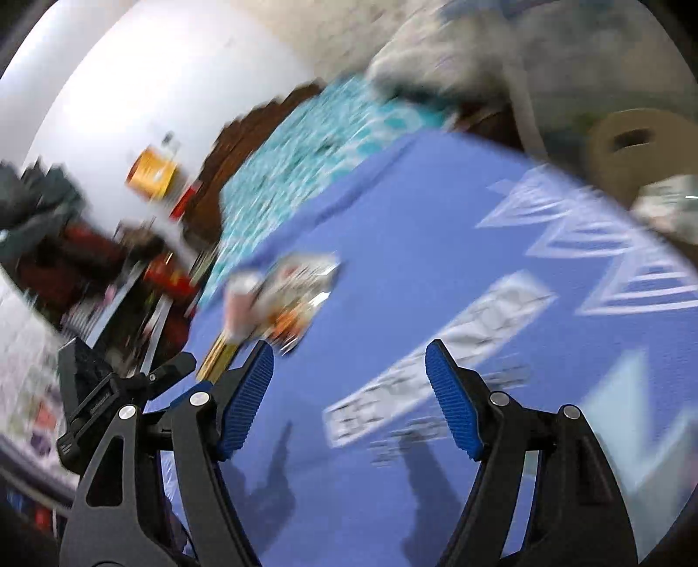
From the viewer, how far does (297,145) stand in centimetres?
146.6

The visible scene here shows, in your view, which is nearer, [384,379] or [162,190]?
[384,379]

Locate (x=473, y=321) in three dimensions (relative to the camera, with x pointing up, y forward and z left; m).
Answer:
(-0.025, 0.156, -0.078)

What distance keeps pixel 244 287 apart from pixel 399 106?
1.815 feet

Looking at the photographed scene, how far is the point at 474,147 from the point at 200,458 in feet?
1.206

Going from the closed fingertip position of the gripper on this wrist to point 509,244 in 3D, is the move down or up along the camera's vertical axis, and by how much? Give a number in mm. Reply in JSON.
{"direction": "up", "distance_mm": 63}

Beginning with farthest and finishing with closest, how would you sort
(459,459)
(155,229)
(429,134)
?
(155,229), (429,134), (459,459)

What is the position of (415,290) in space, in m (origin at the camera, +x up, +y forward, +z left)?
(-0.007, 0.209, -0.053)

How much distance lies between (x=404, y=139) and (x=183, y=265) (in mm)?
2280

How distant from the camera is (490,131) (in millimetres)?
381

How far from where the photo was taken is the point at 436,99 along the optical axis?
513 millimetres

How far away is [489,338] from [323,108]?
1.974 meters

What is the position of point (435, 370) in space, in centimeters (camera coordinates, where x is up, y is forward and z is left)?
(-3.6, 10.0, -3.5)

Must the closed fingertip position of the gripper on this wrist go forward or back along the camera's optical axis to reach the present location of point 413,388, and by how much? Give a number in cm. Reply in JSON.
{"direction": "forward", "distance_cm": 2.7}

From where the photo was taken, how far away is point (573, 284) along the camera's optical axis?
0.116 m

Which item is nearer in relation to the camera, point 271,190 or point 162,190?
point 271,190

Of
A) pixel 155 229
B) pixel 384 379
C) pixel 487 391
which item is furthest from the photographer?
pixel 155 229

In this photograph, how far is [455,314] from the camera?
169mm

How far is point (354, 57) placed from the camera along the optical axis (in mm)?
1322

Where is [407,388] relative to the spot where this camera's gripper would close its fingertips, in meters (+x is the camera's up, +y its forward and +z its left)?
(-0.032, 0.029, -0.036)

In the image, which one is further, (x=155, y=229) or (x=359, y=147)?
(x=155, y=229)

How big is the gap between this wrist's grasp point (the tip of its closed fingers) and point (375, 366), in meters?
0.067

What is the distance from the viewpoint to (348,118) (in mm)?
979

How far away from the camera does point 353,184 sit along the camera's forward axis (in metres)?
0.438

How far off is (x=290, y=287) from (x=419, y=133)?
322 mm

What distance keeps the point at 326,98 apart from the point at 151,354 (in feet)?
6.935

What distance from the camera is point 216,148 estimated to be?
5.899 ft
